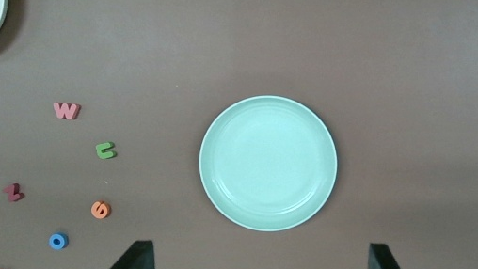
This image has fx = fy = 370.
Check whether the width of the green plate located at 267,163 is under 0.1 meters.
no
